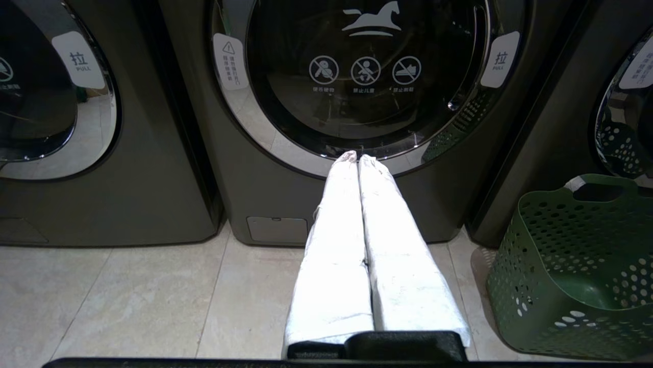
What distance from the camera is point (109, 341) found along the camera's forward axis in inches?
32.93

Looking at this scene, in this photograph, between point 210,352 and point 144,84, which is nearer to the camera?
point 144,84

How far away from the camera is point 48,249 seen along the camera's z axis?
1.014 metres

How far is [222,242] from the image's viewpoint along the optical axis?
1.036 meters

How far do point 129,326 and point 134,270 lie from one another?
16.7cm

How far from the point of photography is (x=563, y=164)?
75.6 centimetres

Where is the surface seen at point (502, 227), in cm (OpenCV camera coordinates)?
(50.2, 11.9, 95.1)

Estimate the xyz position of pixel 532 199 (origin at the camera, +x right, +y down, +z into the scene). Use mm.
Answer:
(471, 31, 763)

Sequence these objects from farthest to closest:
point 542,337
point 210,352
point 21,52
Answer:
point 210,352 → point 542,337 → point 21,52

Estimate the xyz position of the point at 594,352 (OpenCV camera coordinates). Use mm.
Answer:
(596, 370, 740)

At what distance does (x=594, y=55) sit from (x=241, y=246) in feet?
3.113

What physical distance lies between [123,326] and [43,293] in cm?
27.7

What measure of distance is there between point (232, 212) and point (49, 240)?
1.857 ft

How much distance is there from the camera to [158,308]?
0.890 metres

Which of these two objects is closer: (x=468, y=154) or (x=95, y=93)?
(x=95, y=93)

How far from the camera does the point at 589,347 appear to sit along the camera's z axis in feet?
2.371

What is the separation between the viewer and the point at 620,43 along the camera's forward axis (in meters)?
0.563

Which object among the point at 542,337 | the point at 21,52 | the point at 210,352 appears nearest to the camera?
the point at 21,52

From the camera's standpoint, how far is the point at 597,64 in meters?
0.596

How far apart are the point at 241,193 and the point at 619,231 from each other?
92.7 centimetres

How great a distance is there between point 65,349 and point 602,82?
4.318 feet

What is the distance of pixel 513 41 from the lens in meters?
0.576

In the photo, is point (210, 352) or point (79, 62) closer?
point (79, 62)
